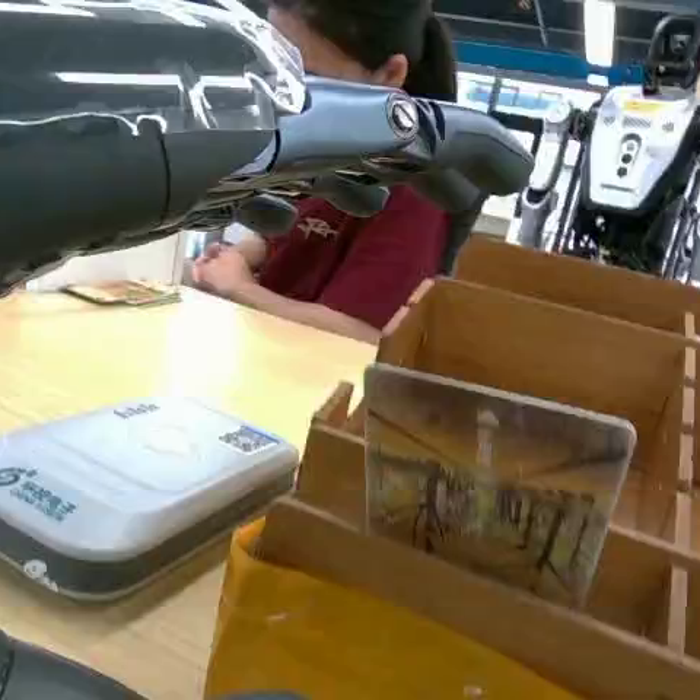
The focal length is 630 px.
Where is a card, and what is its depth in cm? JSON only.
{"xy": [498, 465], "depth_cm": 12.6}
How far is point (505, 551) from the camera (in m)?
0.137
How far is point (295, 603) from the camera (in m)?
0.148
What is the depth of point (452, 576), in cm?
13.7
